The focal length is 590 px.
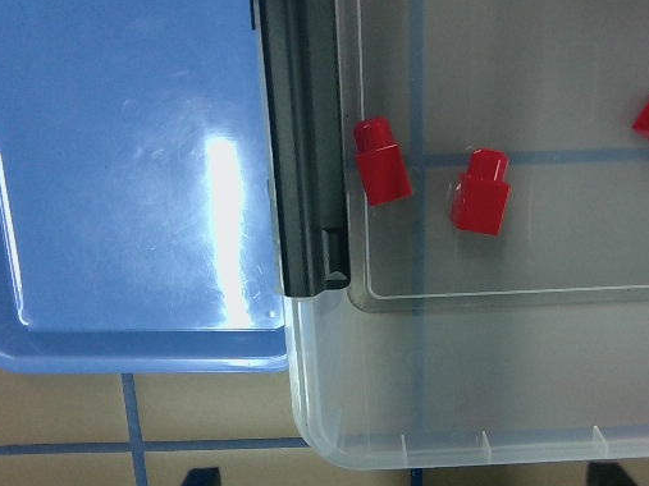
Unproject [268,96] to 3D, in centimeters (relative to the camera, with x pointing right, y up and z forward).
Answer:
(-2.5, 6.4, 26.5)

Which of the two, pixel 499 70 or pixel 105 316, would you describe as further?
pixel 105 316

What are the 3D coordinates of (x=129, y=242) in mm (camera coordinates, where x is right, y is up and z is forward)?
(-149, 0, 464)

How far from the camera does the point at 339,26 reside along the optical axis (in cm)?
42.1

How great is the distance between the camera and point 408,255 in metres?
0.459

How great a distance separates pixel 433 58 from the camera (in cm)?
42.4

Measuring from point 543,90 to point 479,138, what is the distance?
5.6 centimetres

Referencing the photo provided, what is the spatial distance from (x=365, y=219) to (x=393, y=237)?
27mm

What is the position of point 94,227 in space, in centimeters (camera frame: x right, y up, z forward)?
(-17.5, 1.2, 46.2)

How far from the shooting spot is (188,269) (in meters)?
0.468

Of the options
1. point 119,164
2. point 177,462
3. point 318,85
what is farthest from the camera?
point 177,462

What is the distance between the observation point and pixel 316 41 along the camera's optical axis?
0.262m

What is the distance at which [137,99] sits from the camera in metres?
0.438

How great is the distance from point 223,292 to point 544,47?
11.81 inches

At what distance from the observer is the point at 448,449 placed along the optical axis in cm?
31.2

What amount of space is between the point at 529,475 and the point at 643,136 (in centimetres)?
29.9

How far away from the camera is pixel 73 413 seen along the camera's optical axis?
0.506 meters

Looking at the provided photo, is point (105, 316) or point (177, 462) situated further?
point (177, 462)

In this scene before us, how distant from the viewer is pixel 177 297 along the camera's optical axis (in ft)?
1.555

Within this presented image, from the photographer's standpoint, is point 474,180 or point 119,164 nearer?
point 474,180

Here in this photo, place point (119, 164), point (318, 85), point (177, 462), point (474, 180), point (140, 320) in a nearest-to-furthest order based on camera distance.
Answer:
point (318, 85) < point (474, 180) < point (119, 164) < point (140, 320) < point (177, 462)

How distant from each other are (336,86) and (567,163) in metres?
0.245

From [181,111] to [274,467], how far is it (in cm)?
30.5
